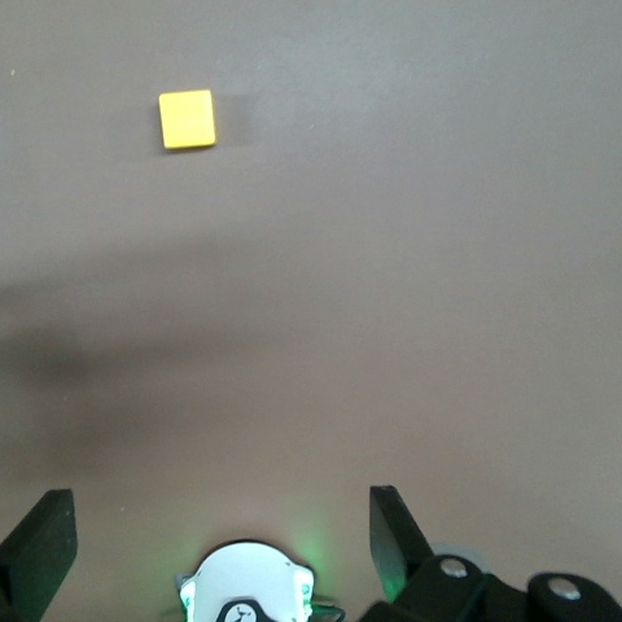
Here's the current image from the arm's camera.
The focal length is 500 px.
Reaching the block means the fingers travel 5.4 centimeters to the left, 21.0 centimeters up and 35.9 centimeters forward.
